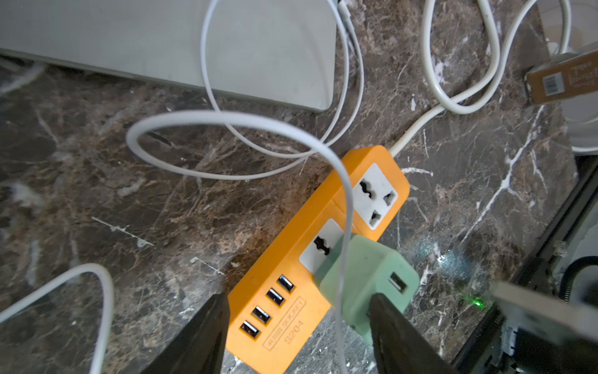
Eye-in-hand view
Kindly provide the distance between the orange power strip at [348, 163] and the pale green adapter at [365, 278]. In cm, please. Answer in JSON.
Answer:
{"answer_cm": 8.0}
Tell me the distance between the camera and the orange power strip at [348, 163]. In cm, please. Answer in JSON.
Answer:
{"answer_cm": 15.8}
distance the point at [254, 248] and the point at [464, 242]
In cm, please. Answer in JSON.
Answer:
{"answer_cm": 23.5}
